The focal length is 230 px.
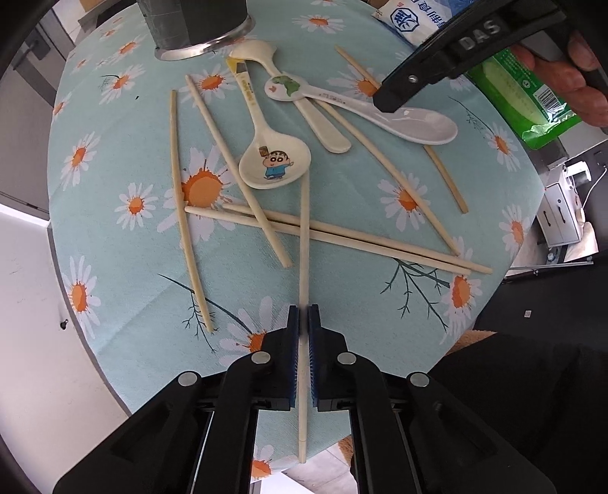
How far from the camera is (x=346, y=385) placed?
0.221 ft

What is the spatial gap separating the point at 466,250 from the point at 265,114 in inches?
6.90

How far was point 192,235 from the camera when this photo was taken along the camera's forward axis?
131 mm

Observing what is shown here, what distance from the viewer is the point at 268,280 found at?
13.1 cm

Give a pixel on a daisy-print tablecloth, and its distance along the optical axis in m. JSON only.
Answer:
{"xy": [125, 258], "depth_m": 0.125}

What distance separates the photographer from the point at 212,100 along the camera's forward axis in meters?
0.14

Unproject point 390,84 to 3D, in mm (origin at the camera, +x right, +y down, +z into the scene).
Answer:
(52, -104, 110)

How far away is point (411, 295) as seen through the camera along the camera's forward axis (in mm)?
136

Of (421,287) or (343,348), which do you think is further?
(421,287)

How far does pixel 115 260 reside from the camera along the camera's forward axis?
0.406ft

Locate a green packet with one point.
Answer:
(524, 98)

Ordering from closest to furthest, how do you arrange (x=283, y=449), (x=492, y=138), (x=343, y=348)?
(x=343, y=348)
(x=283, y=449)
(x=492, y=138)

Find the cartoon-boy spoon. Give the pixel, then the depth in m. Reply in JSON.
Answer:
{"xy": [274, 159], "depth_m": 0.139}

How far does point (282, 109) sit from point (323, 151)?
0.05 meters

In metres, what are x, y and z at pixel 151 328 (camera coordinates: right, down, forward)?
(-0.098, 0.047, 0.121)

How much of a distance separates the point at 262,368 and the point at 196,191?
0.12 meters

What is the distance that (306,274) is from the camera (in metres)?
0.13

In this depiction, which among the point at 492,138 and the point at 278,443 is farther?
the point at 492,138

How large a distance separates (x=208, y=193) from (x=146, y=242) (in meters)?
0.05

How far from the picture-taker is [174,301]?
0.12 m
